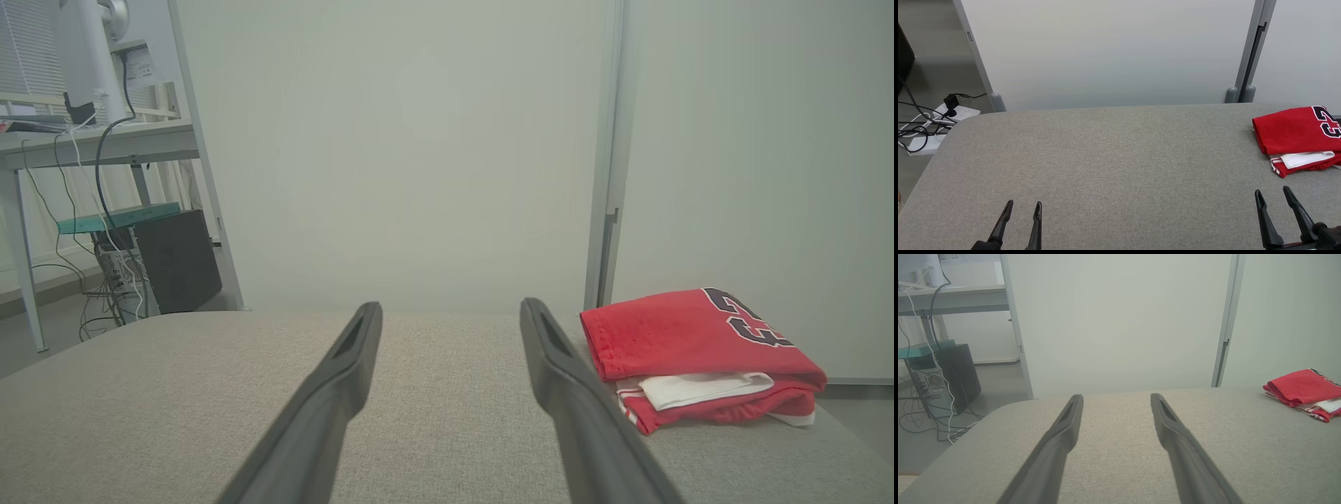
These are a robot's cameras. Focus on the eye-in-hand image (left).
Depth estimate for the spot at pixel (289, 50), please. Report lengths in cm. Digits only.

76.3

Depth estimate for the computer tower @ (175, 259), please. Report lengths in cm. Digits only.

158.4

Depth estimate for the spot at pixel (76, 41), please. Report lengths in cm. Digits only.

91.9

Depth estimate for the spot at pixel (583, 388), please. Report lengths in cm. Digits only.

7.3

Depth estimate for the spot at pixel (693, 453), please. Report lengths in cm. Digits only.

28.4

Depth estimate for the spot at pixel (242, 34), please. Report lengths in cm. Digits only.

76.3

